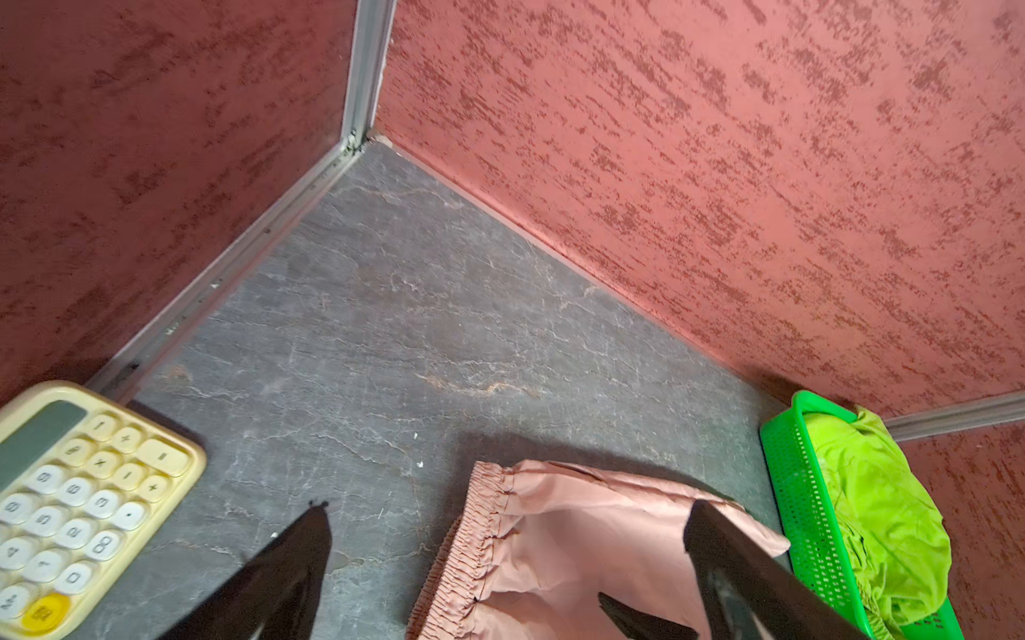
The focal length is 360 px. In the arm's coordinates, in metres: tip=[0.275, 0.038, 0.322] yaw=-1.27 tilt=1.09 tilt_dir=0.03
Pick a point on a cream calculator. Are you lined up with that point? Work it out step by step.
Cream calculator: at (83, 499)
Going straight down, the gripper lands at: (349, 550)
Gap right in the picture ≈ -0.187 m
Gap up in the picture ≈ 0.029 m
Picture right, in the arm's axes = (cos(yaw), sin(yaw)) = (cos(-1.27), sin(-1.27)) = (0.296, -0.955)
Picture up, in the arm's axes = (-sin(yaw), cos(yaw)) = (0.955, 0.296)
Move = gap right · picture right + gap up · picture up = -0.187 · (0.296, -0.955) + 0.029 · (0.955, 0.296) = (-0.028, 0.187) m
New position = tip + move = (0.275, 0.038) + (-0.028, 0.187) = (0.247, 0.225) m
Length of the move = √((-0.028)² + 0.187²) = 0.189 m
Lined up (within 0.02 m)? 0.189 ≥ 0.02, so no
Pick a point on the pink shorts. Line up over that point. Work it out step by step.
Pink shorts: at (582, 543)
Going straight down, the gripper lands at: (349, 550)
Gap right in the picture ≈ 0.237 m
Gap up in the picture ≈ 0.006 m
Picture right, in the arm's axes = (cos(yaw), sin(yaw)) = (cos(-1.27), sin(-1.27)) = (0.296, -0.955)
Picture up, in the arm's axes = (-sin(yaw), cos(yaw)) = (0.955, 0.296)
Move = gap right · picture right + gap up · picture up = 0.237 · (0.296, -0.955) + 0.006 · (0.955, 0.296) = (0.076, -0.225) m
New position = tip + move = (0.275, 0.038) + (0.076, -0.225) = (0.351, -0.187) m
Length of the move = √(0.076² + (-0.225)²) = 0.237 m
Lined up to begin with (within 0.02 m)? 0.237 ≥ 0.02, so no
